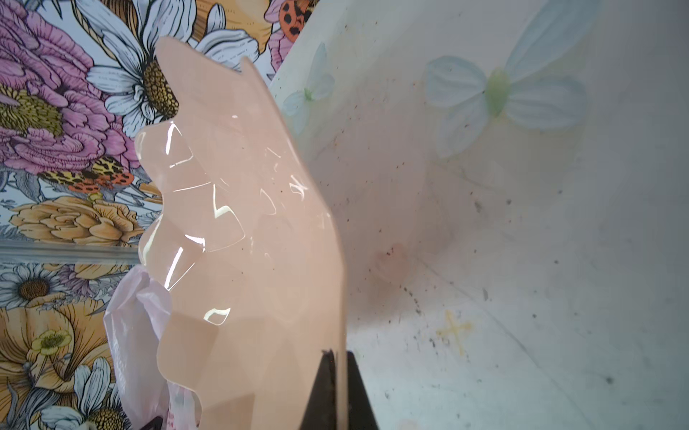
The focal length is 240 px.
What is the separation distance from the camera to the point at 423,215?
0.629 ft

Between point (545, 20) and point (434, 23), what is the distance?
84mm

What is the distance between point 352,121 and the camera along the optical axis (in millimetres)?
264

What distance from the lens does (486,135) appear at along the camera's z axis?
0.545ft

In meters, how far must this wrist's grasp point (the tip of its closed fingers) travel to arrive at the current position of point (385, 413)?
0.143

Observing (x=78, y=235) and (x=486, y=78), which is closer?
(x=486, y=78)

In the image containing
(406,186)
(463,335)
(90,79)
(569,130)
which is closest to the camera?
(569,130)

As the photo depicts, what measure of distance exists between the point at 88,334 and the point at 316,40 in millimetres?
917

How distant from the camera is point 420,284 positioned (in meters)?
0.188

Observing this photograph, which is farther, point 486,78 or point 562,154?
point 486,78

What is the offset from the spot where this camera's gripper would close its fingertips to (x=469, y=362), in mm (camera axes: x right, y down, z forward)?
(88, 32, 64)

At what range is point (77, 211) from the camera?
60.2 cm

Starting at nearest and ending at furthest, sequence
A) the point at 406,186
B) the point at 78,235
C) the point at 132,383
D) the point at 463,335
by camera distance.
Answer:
1. the point at 463,335
2. the point at 406,186
3. the point at 132,383
4. the point at 78,235

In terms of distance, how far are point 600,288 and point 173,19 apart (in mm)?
511

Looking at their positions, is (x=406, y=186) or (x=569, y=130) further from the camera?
(x=406, y=186)

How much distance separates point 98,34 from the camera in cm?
32.8

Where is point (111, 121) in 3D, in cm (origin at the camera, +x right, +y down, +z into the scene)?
(-40.4, -17.9, 43.1)

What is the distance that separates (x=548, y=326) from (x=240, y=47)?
0.485 meters

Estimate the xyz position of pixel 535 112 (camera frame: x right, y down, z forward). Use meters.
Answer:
(0.121, -0.066, 0.148)

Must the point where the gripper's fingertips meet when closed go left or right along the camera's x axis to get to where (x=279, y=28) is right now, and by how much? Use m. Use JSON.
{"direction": "left", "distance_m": 0.089}

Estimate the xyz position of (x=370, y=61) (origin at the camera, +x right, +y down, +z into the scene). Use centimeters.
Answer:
(3.5, -16.4, 25.4)

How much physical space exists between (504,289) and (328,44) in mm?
326

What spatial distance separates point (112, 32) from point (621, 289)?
56.4 cm

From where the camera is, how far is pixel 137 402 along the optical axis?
453 mm

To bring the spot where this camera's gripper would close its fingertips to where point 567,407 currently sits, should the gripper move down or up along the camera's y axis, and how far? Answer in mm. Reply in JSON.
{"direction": "down", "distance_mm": 36}

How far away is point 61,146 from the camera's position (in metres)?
0.450

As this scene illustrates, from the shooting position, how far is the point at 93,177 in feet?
1.725
